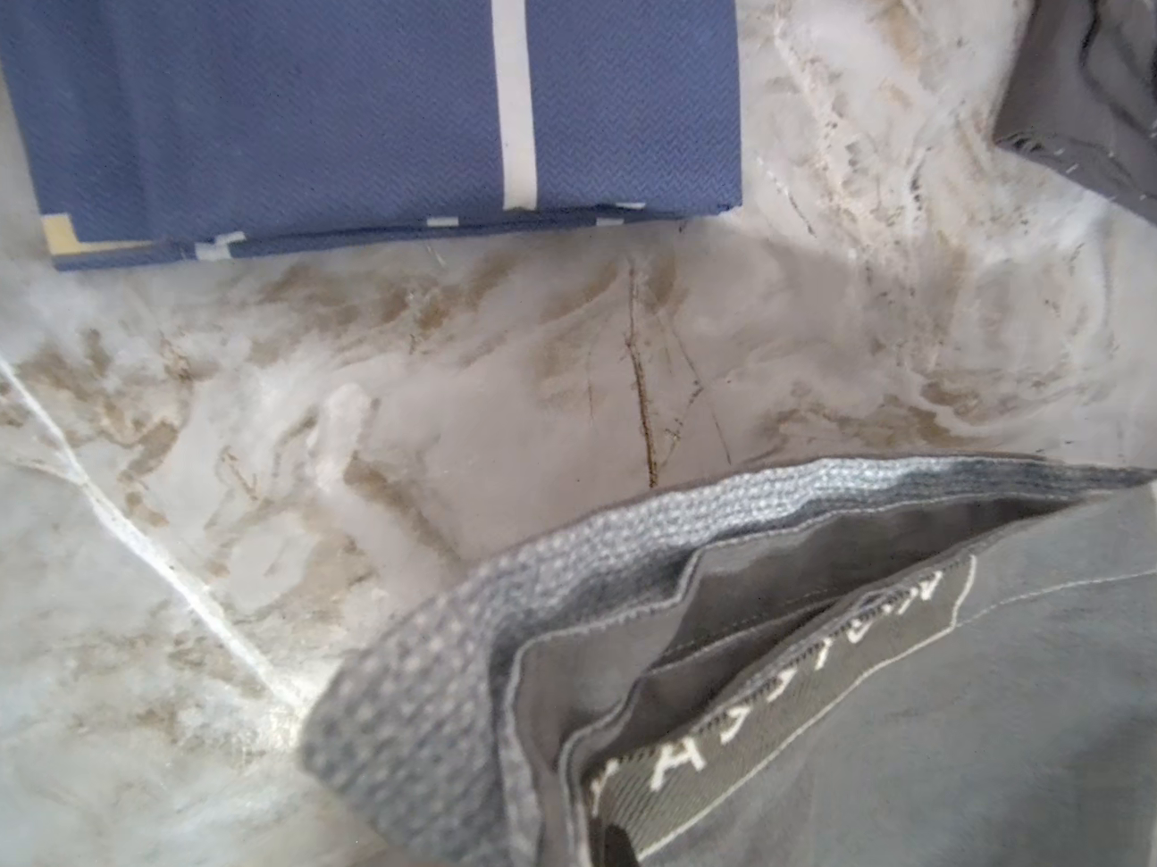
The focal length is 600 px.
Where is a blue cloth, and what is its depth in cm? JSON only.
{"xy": [272, 105], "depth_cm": 14.3}
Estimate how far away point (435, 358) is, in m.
0.171
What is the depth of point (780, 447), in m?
0.195
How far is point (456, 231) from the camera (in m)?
0.162
